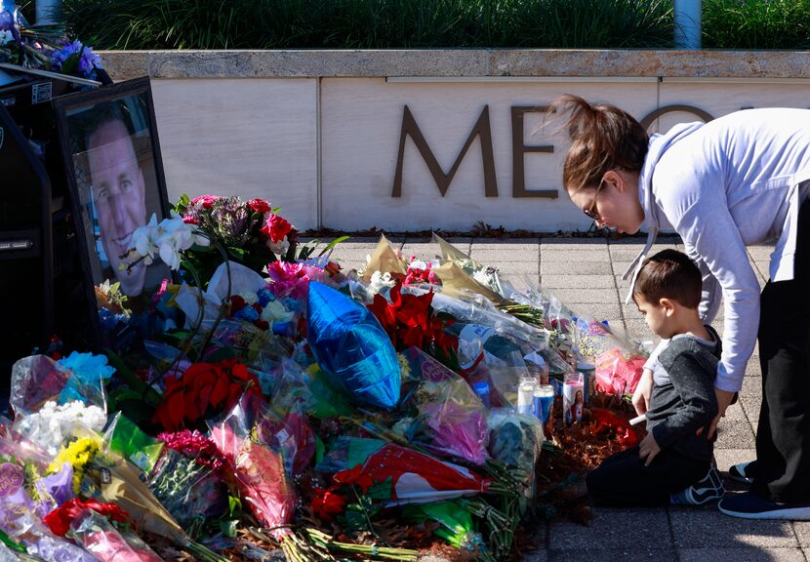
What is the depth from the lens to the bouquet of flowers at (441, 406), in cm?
329.9
